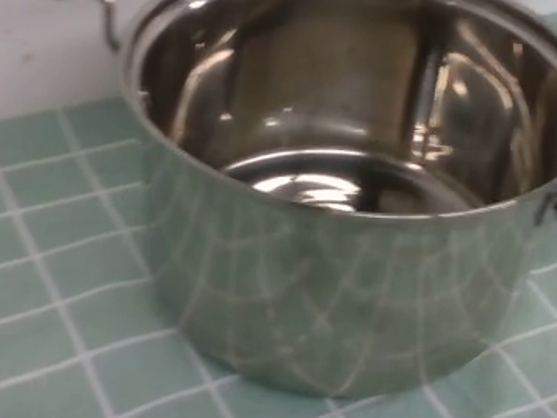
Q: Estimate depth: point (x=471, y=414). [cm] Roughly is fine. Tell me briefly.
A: Estimated at 45 centimetres.
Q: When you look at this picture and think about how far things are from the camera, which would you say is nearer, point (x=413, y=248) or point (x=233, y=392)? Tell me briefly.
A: The closer one is point (x=413, y=248).
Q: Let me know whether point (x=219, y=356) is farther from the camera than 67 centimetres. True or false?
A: False
